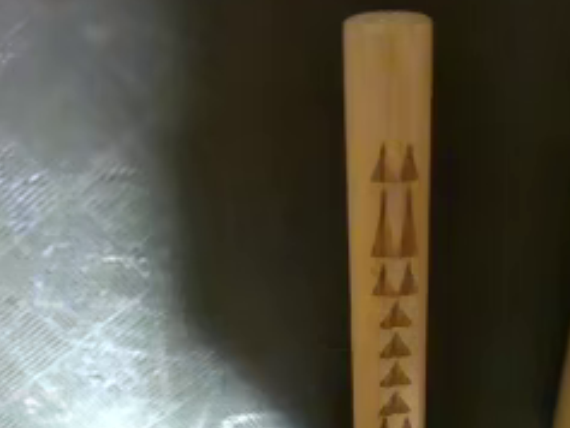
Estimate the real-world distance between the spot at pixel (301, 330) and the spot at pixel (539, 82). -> 36 millimeters
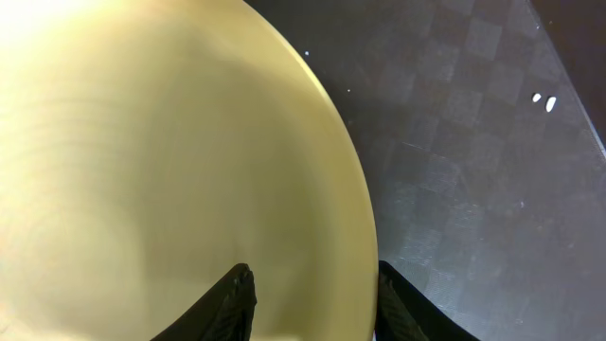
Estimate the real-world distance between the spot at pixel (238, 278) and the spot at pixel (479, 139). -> 93 millimeters
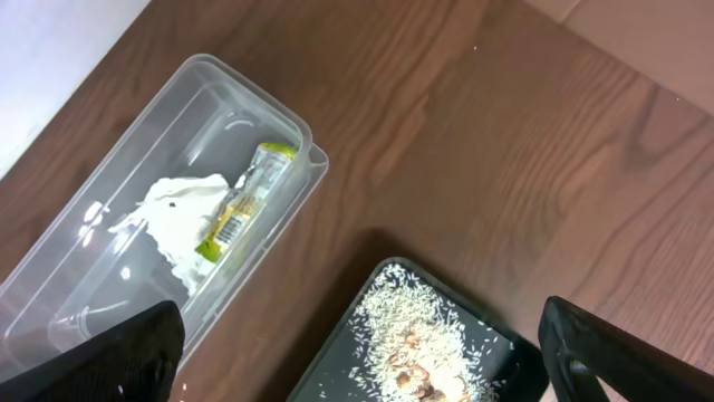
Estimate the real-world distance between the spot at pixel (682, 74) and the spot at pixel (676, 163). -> 103 millimeters
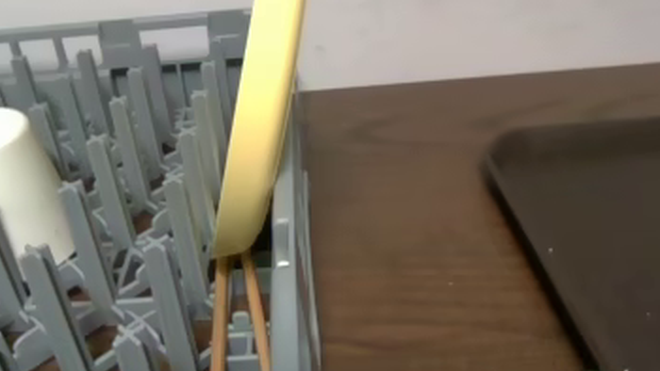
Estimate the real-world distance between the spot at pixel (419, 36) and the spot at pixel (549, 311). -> 336 millimeters
